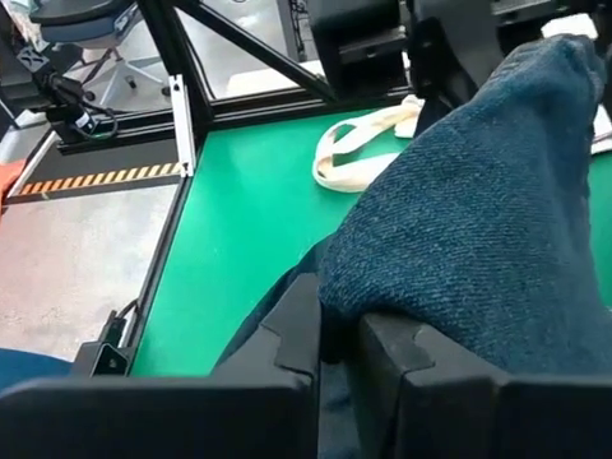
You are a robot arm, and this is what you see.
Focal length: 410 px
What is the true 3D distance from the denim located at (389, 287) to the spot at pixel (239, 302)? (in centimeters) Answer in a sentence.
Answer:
They're about 38.9 centimeters apart.
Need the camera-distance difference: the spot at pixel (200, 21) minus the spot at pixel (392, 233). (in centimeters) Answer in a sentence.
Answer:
That's about 45.4 centimeters.
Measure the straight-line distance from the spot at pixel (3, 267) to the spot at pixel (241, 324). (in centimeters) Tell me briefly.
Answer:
About 186.4 centimeters apart.
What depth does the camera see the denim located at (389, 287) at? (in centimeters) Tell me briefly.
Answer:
Depth: 8.4 centimeters.
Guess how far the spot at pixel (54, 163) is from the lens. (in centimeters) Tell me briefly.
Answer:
Close to 231.1 centimeters.
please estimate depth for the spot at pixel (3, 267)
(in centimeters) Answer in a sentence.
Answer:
Its depth is about 177.2 centimeters.
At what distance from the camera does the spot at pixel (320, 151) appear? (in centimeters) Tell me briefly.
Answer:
Somewhere near 57.5 centimeters.
